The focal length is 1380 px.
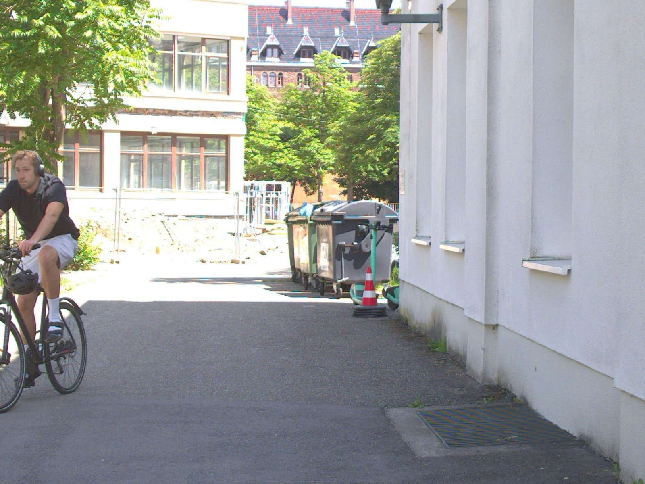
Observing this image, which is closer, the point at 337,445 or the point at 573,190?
the point at 337,445

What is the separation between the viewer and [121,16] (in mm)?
27333

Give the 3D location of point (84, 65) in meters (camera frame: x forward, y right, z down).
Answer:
(26.13, -4.52, -3.32)

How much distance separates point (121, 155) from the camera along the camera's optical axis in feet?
187

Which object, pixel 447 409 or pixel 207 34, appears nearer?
pixel 447 409

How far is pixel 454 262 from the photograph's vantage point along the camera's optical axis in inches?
526

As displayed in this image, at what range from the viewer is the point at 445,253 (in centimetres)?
1387

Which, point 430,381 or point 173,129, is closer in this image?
point 430,381

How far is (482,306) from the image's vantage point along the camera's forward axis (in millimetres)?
11219

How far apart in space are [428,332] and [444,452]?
684 cm

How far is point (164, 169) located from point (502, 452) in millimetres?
60554

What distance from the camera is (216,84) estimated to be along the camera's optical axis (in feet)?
195

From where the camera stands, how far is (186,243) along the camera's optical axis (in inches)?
1806

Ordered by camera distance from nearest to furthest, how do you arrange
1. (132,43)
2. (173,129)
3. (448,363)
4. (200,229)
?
(448,363) → (132,43) → (200,229) → (173,129)

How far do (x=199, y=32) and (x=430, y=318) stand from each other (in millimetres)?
45110

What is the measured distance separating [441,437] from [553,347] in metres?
1.02

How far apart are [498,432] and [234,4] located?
5197cm

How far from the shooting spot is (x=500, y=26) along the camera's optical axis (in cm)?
1053

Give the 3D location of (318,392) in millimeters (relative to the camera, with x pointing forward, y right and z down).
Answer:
(10601, -33, 1149)

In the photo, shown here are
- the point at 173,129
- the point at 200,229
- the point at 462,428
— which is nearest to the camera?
the point at 462,428

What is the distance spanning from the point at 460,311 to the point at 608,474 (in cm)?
571

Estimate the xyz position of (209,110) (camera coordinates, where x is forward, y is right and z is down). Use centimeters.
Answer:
(5887, -484, -558)

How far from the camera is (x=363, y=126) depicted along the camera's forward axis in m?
69.6
